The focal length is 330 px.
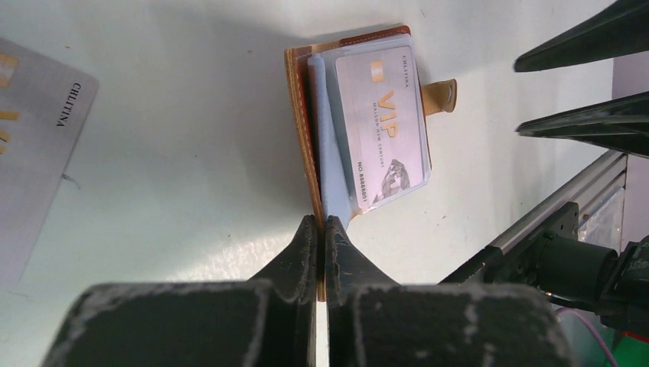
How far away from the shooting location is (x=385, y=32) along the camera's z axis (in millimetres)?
208

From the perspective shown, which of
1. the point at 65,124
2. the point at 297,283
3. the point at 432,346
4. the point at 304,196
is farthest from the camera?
the point at 304,196

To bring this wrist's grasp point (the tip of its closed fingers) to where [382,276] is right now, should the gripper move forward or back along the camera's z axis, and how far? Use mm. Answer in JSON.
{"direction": "back", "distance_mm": 66}

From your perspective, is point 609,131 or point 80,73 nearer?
point 80,73

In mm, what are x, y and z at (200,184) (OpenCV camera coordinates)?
(-60, 0, 157)

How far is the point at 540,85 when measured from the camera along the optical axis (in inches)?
13.18

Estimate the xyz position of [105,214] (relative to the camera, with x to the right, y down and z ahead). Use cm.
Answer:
(-9.2, 1.2, 13.6)

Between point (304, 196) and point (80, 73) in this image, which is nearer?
point (80, 73)

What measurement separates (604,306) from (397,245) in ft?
0.704

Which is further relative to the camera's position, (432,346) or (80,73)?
(80,73)

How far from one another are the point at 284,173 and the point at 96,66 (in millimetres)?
95

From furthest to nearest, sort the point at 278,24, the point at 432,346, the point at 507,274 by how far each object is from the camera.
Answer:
the point at 507,274 → the point at 278,24 → the point at 432,346

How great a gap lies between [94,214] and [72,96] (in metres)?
0.047

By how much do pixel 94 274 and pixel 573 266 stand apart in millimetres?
392

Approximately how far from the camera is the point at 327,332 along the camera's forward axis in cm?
5.1

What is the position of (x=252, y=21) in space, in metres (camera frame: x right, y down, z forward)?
(-0.036, -0.080, 0.161)

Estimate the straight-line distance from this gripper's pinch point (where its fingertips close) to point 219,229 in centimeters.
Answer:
5.5

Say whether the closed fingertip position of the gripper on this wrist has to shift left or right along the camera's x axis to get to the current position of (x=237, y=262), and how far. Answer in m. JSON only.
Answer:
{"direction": "left", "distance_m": 0.045}

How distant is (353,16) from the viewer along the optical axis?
0.637 feet

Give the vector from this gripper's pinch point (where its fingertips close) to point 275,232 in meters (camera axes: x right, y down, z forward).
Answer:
(-0.027, 0.009, 0.034)

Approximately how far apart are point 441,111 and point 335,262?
0.575 ft

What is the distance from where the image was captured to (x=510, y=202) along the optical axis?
331 millimetres

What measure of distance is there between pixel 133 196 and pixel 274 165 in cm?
6.8

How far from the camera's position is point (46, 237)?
12.7 cm

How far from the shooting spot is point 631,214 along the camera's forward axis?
21.62 inches

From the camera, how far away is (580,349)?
19.88 inches

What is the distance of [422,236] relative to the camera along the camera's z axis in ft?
0.846
